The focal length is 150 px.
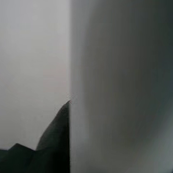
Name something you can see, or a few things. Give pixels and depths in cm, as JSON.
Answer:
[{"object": "leg", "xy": [128, 90], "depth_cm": 10.4}]

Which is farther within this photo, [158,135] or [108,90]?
[108,90]

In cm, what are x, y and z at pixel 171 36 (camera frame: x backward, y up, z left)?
(-10.4, 3.6, -6.0)

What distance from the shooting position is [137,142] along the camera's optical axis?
0.238ft

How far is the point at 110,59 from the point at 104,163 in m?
0.083

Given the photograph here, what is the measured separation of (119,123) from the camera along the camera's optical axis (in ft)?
0.261

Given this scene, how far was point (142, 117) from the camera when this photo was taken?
0.285 ft

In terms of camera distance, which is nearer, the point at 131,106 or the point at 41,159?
the point at 41,159

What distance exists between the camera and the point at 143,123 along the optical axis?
8.3 centimetres

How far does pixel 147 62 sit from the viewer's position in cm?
10.5

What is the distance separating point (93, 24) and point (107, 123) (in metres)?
0.119

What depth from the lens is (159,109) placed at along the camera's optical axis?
10.0cm

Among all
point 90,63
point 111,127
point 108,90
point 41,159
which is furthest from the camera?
point 90,63

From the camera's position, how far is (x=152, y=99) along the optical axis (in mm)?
102

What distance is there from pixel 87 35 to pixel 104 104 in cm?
10.1

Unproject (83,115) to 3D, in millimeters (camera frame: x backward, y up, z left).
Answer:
(-90, -18, 2)

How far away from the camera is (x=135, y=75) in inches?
4.19
